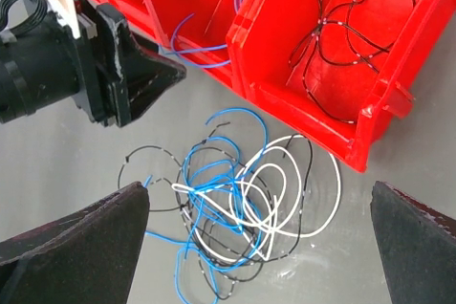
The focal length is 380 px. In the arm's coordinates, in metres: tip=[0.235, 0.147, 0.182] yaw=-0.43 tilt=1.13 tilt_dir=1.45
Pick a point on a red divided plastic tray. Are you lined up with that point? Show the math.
Red divided plastic tray: at (275, 15)
Going straight down, the gripper lands at: (381, 195)
Error right in the picture: about -0.054 m
Error up in the picture: about 0.134 m
Picture right, in the arm's axes = (cos(yaw), sin(yaw)) = (cos(-0.43), sin(-0.43)) = (0.909, -0.417)
Picture up, in the arm's axes = (-sin(yaw), cos(yaw)) = (0.417, 0.909)
Move = error right * picture right + error up * picture up = -0.054 * (0.909, -0.417) + 0.134 * (0.417, 0.909) = (0.007, 0.144) m
Target = tip + move = (0.235, 0.147) + (0.007, 0.144) = (0.242, 0.291) m
Length of the move = sqrt(0.007^2 + 0.144^2) = 0.144 m
Lined up (within 0.02 m)? 0.144 >= 0.02, so no
